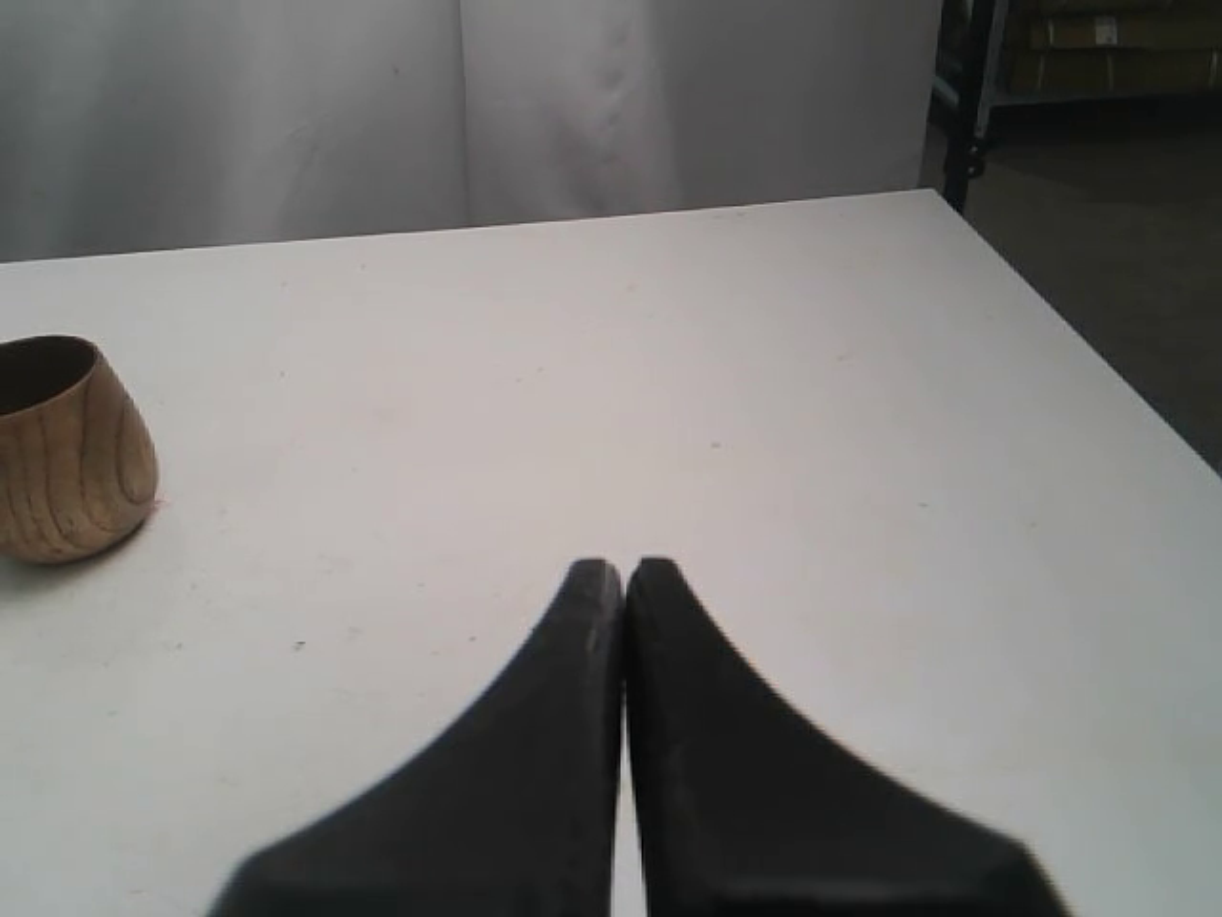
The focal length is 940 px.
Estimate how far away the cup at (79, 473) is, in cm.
38.7
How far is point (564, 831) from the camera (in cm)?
6.0
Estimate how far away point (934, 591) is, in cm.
36.4
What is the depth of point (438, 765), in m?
0.072
